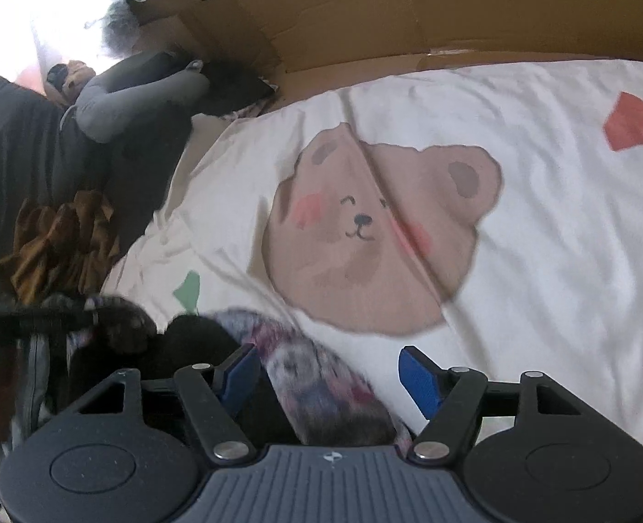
sheet position in the image = (567, 258)
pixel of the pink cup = not in frame
point (66, 251) depth (inches) = 17
